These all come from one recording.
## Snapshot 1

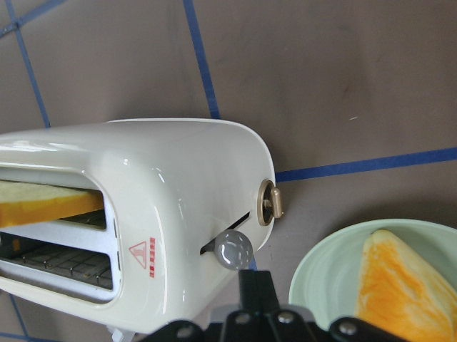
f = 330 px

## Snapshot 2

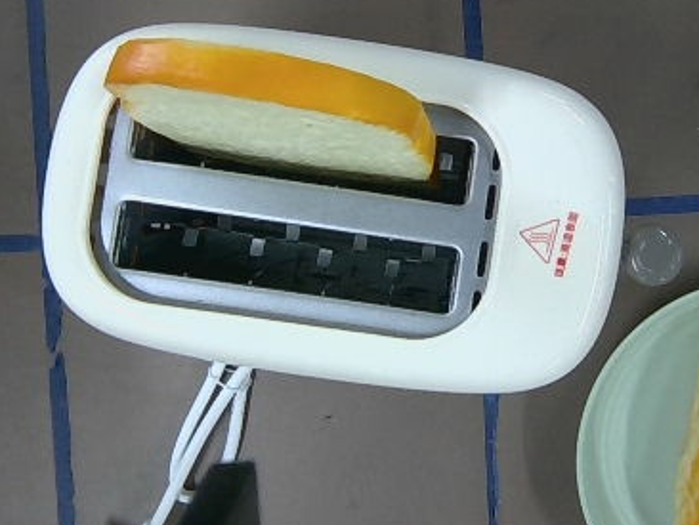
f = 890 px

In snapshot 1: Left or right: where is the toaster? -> Left
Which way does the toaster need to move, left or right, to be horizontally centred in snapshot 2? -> Left
